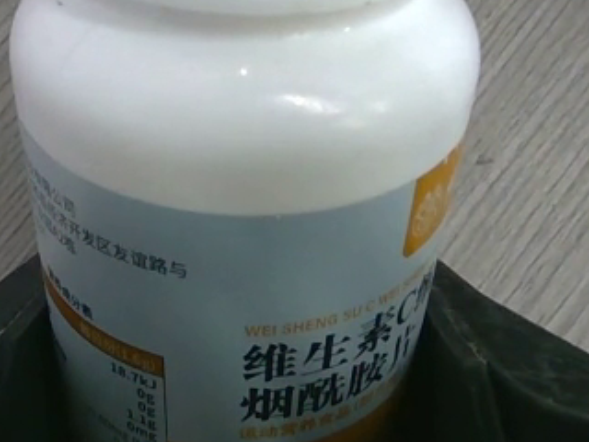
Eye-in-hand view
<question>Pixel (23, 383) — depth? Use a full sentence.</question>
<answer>The photo places pixel (23, 383) at a depth of 9.5cm.</answer>
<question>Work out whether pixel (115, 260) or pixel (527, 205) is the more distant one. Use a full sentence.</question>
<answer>In terms of distance to the camera, between pixel (115, 260) and pixel (527, 205) the larger belongs to pixel (527, 205).</answer>
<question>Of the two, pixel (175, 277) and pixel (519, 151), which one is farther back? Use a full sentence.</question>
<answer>From the camera's viewpoint, the farther of pixel (175, 277) and pixel (519, 151) is pixel (519, 151).</answer>
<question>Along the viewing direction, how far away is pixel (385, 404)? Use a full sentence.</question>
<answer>In camera coordinates, pixel (385, 404) has a depth of 9.8cm.</answer>
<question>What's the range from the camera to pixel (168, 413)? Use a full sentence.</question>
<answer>The distance from the camera to pixel (168, 413) is 8.7cm.</answer>
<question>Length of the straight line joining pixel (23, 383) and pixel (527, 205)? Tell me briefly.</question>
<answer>Straight-line distance, pixel (23, 383) to pixel (527, 205): 14.0cm.</answer>
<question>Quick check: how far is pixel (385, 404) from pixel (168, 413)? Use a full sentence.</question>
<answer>Pixel (385, 404) and pixel (168, 413) sit about 2.7cm from each other.</answer>
